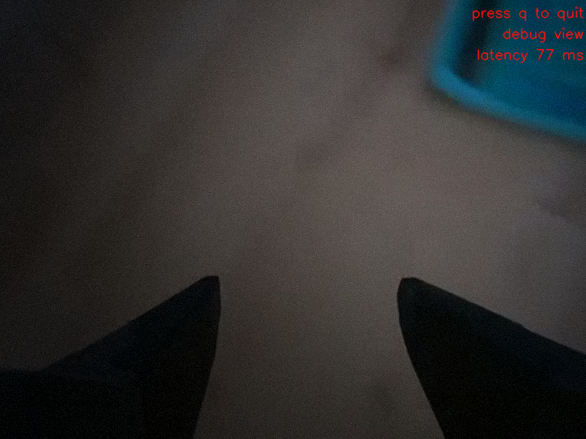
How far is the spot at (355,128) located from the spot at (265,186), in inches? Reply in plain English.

The Euclidean distance from the spot at (355,128) to the spot at (265,186) measures 3.4in.

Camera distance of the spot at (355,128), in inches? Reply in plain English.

The z-distance from the camera to the spot at (355,128) is 12.6in.

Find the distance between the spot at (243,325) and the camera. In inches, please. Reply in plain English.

The camera sees the spot at (243,325) at a depth of 11.2in.

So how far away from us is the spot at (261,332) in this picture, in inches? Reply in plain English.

The distance between the camera and the spot at (261,332) comes out to 11.2in.

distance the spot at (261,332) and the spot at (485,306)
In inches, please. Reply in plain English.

The Euclidean distance from the spot at (261,332) to the spot at (485,306) measures 6.5in.

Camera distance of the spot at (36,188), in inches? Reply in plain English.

The spot at (36,188) appears at a camera distance of 11.5in.

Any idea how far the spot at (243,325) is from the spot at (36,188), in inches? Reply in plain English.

The estimated distance from the spot at (36,188) to the spot at (243,325) is 7.7in.

